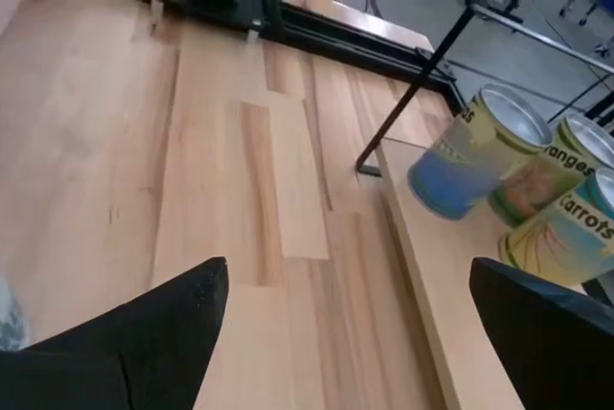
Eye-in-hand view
lateral delta fingertips to the tall can @ (585, 149)
Reply in plain English.

Laterally, the tall can @ (585, 149) lies away from the gripper tips by 20.6 cm right.

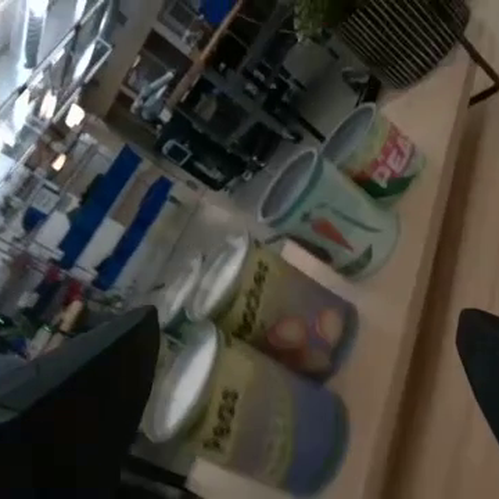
lateral delta fingertips to the can @ (258, 420)
Reply in plain English.

Laterally, the can @ (258, 420) lies away from the gripper tips by 2.1 cm left.

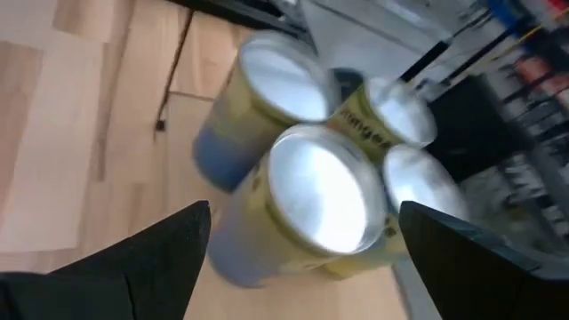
lateral delta fingertips to the tall can @ (384, 118)
Reply in plain English.

Laterally, the tall can @ (384, 118) lies away from the gripper tips by 6.0 cm right.

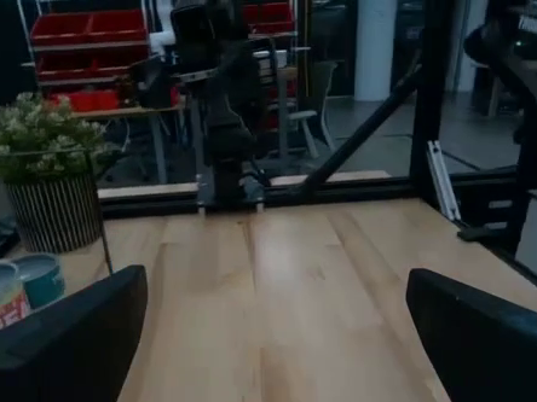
lateral delta fingertips to the short teal can @ (42, 279)
Reply in plain English.

Laterally, the short teal can @ (42, 279) lies away from the gripper tips by 22.5 cm left.

